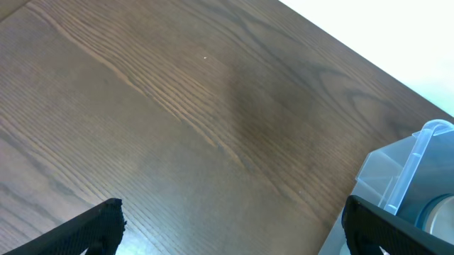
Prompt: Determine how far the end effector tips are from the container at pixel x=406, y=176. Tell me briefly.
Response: Around 29.9 centimeters, I'd say.

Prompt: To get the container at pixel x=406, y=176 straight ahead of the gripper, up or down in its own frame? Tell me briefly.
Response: You'd move down.

